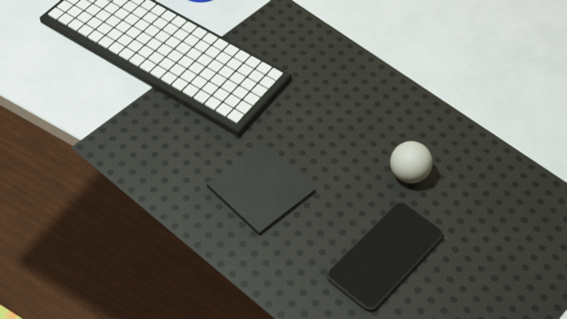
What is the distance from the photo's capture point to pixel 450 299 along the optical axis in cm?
111.9

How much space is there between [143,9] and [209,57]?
136mm

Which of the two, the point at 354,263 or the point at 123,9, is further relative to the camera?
the point at 123,9

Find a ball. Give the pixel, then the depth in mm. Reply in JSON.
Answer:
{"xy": [411, 162], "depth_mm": 1179}

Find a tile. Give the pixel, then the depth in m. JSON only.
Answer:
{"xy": [261, 188], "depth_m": 1.191}

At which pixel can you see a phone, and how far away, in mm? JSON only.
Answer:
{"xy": [384, 256], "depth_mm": 1140}

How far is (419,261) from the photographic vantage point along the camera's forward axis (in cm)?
114.4

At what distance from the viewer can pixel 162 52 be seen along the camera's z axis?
4.297ft

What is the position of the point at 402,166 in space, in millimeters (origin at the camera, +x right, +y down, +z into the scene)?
(153, 9, 1184)

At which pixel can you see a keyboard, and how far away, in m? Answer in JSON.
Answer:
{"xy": [173, 56], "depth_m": 1.307}

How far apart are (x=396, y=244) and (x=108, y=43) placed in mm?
503

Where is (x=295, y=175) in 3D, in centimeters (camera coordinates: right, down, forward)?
(1.6, 2.0, 120.7)

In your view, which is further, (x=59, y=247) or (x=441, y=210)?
(x=59, y=247)

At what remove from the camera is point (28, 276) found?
2.113 meters

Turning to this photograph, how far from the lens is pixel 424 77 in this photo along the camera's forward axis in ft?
4.380

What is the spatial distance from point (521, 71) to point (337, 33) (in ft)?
0.906

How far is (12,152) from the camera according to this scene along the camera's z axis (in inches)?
91.26

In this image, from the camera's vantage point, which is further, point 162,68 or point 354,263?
point 162,68

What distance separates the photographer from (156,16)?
1352 mm

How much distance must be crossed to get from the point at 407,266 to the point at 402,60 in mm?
354

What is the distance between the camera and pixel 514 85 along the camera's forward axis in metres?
1.337
